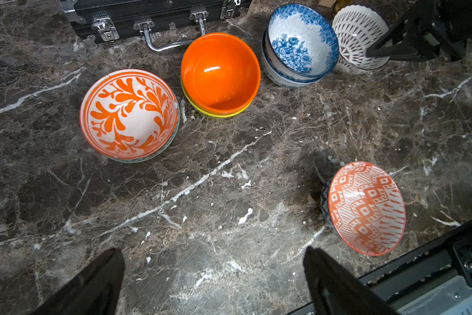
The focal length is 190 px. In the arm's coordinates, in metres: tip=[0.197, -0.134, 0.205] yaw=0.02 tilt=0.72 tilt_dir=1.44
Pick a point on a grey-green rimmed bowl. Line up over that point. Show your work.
Grey-green rimmed bowl: pixel (169, 142)
Spot straight below the gripper: (196, 219)
Gap right in the image ≈ -0.039 m
Gap up in the image ≈ 0.091 m
Image right, in the arm's axes = (cos(yaw), sin(yaw)) = (cos(0.02), sin(0.02)) = (1.000, 0.020)
Image up, in the arm's axes = (-sin(yaw), cos(yaw)) = (-0.020, 1.000)
Move = gap right * image right + gap up * image up = -0.039 * (1.000, 0.020) + 0.091 * (-0.020, 1.000) = (-0.041, 0.090) m
Target = tip + move = (0.197, -0.134) + (-0.041, 0.090) = (0.156, -0.044) m
Length of the move = sqrt((-0.041)^2 + 0.090^2) = 0.099 m
Already lined up (within 0.02 m)? 0.099 >= 0.02, so no
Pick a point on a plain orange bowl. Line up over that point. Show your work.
Plain orange bowl: pixel (219, 71)
Spot straight below the gripper: (196, 219)
Gap right in the image ≈ 0.030 m
Gap up in the image ≈ 0.208 m
Image right, in the arm's axes = (cos(yaw), sin(yaw)) = (cos(0.02), sin(0.02)) = (1.000, 0.020)
Image up, in the arm's axes = (-sin(yaw), cos(yaw)) = (-0.020, 1.000)
Move = gap right * image right + gap up * image up = 0.030 * (1.000, 0.020) + 0.208 * (-0.020, 1.000) = (0.026, 0.209) m
Target = tip + move = (0.197, -0.134) + (0.026, 0.209) = (0.223, 0.075) m
Length of the move = sqrt(0.026^2 + 0.209^2) = 0.211 m
Already lined up (within 0.02 m)? 0.211 >= 0.02, so no
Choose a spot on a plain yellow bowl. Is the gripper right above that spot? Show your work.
Plain yellow bowl: pixel (215, 115)
Spot straight below the gripper: (196, 219)
Gap right in the image ≈ 0.021 m
Gap up in the image ≈ 0.132 m
Image right, in the arm's axes = (cos(yaw), sin(yaw)) = (cos(0.02), sin(0.02)) = (1.000, 0.020)
Image up, in the arm's axes = (-sin(yaw), cos(yaw)) = (-0.020, 1.000)
Move = gap right * image right + gap up * image up = 0.021 * (1.000, 0.020) + 0.132 * (-0.020, 1.000) = (0.018, 0.132) m
Target = tip + move = (0.197, -0.134) + (0.018, 0.132) = (0.215, -0.002) m
Length of the move = sqrt(0.018^2 + 0.132^2) = 0.133 m
Lined up (within 0.02 m)? 0.133 >= 0.02, so no
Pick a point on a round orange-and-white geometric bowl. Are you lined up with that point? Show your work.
Round orange-and-white geometric bowl: pixel (366, 208)
Spot straight below the gripper: (196, 219)
Gap right in the image ≈ 0.264 m
Gap up in the image ≈ 0.013 m
Image right, in the arm's axes = (cos(yaw), sin(yaw)) = (cos(0.02), sin(0.02)) = (1.000, 0.020)
Image up, in the arm's axes = (-sin(yaw), cos(yaw)) = (-0.020, 1.000)
Move = gap right * image right + gap up * image up = 0.264 * (1.000, 0.020) + 0.013 * (-0.020, 1.000) = (0.264, 0.018) m
Target = tip + move = (0.197, -0.134) + (0.264, 0.018) = (0.461, -0.116) m
Length of the move = sqrt(0.264^2 + 0.018^2) = 0.265 m
Lined up (within 0.02 m)? 0.265 >= 0.02, so no
